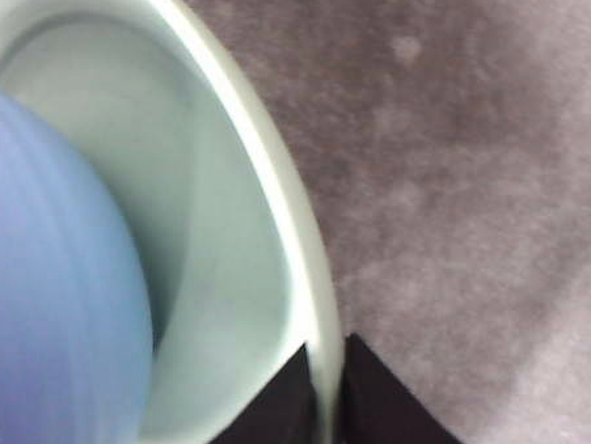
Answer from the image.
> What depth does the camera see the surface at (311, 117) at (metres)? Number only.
0.178
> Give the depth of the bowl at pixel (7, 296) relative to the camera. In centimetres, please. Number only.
10.2
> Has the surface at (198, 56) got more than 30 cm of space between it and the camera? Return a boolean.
false
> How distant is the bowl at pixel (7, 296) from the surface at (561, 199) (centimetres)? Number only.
12.4
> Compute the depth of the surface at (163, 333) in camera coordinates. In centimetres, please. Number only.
16.3
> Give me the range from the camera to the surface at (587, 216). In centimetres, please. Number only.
14.2
